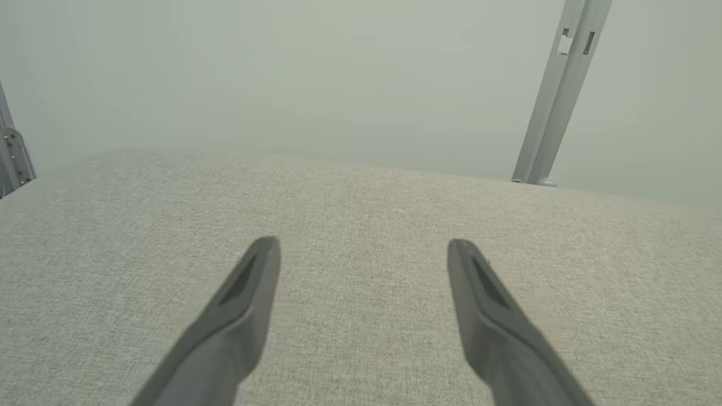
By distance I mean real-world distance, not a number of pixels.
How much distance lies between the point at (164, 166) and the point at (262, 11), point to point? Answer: I'd say 37.1 cm.
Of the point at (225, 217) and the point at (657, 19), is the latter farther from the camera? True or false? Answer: True.
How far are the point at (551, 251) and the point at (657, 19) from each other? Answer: approx 55.4 cm
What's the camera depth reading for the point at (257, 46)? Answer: It's roughly 70.6 cm from the lens.
